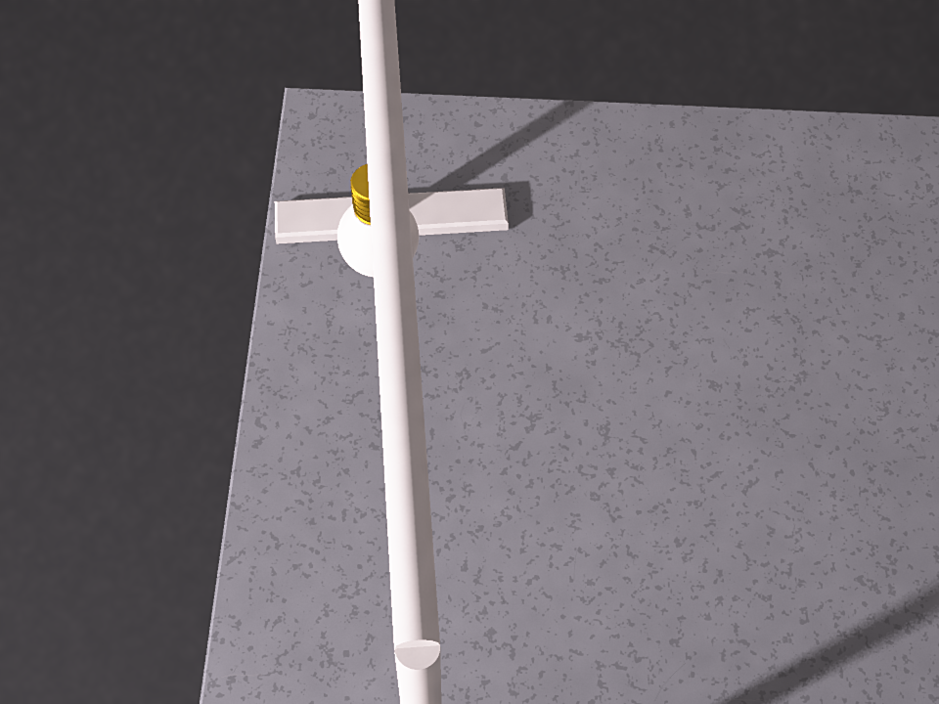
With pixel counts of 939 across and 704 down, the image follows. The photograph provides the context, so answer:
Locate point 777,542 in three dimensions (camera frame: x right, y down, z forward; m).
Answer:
(0.190, 0.118, 0.876)

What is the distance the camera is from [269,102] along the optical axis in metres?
2.22

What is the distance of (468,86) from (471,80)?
0.044 feet

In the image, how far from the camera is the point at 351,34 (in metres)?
2.29

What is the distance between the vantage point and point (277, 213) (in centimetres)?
97.4

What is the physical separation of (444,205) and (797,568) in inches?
13.34

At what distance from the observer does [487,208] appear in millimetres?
978

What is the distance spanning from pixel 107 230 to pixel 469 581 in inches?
54.61

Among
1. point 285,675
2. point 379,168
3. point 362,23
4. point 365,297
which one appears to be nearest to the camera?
point 379,168

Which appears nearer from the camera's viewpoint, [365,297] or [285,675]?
[285,675]

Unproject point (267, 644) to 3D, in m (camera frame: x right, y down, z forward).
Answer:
(-0.120, 0.174, 0.841)

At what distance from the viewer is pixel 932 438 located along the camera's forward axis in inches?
35.86

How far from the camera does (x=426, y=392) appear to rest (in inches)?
36.32

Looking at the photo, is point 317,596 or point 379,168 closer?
point 379,168

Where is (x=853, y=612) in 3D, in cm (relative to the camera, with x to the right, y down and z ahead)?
(23.2, 15.7, 85.4)

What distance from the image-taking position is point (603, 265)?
971 mm

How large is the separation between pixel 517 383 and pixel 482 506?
0.09 m

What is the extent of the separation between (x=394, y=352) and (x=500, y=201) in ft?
1.78

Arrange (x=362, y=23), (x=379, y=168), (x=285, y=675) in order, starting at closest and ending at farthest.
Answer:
(x=379, y=168)
(x=362, y=23)
(x=285, y=675)

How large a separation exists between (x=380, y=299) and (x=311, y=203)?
52.9cm

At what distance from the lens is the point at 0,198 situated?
212.5 cm

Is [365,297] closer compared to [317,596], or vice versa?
[317,596]

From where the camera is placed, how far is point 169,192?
83.99 inches
